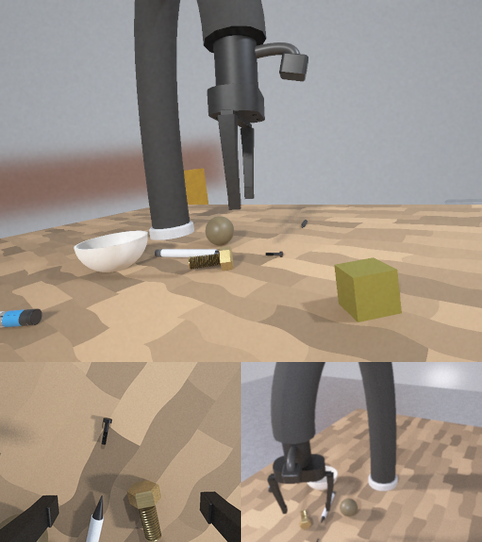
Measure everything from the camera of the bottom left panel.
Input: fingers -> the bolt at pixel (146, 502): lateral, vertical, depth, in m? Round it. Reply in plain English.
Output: The hand-frame displacement from the fingertips to the bolt at pixel (146, 502) is 0.02 meters right, 0.02 meters down and 0.05 meters forward.
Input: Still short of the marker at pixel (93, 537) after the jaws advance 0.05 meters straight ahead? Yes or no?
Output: yes
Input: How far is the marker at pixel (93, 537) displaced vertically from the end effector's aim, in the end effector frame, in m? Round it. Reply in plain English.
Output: Viewed through the wrist-mounted camera, the marker at pixel (93, 537) is displaced vertically from the gripper's boresight by 0.07 meters down.
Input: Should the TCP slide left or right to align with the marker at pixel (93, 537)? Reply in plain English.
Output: In the photo, the marker at pixel (93, 537) is found to the left of the gripper.
